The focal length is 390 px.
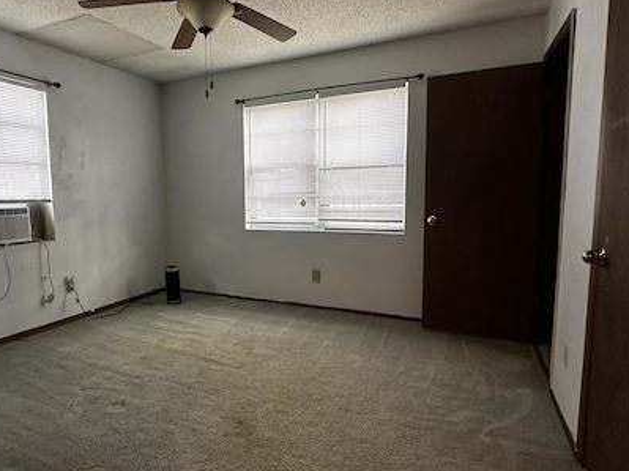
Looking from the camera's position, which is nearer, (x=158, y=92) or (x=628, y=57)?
(x=628, y=57)

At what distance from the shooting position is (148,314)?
373 centimetres

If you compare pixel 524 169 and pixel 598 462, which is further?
pixel 524 169

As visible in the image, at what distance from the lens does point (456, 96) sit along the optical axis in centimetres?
326

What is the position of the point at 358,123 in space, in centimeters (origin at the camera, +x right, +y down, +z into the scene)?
(37, -105, 376)

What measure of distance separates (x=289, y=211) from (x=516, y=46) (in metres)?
2.33

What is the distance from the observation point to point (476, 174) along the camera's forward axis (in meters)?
3.27

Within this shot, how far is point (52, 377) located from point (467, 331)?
10.3ft

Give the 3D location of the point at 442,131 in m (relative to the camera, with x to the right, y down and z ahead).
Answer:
(0.98, -0.84, 3.32)

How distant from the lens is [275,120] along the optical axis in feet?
13.3

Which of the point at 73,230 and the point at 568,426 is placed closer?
the point at 568,426

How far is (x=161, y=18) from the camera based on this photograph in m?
2.72

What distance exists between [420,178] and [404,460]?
2378mm

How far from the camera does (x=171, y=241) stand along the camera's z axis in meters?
4.64

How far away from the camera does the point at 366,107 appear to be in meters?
3.72

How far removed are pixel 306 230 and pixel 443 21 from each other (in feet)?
6.90

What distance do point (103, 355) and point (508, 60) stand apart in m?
3.88

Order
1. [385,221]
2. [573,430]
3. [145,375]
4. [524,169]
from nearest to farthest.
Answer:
[573,430] < [145,375] < [524,169] < [385,221]

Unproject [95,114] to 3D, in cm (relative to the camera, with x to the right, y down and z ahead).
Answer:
(-221, -122, 358)

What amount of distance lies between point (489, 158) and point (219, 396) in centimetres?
262

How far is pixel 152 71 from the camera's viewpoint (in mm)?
3964

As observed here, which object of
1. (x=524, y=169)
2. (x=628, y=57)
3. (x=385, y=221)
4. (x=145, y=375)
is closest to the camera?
(x=628, y=57)

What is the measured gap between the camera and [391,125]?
3648 mm
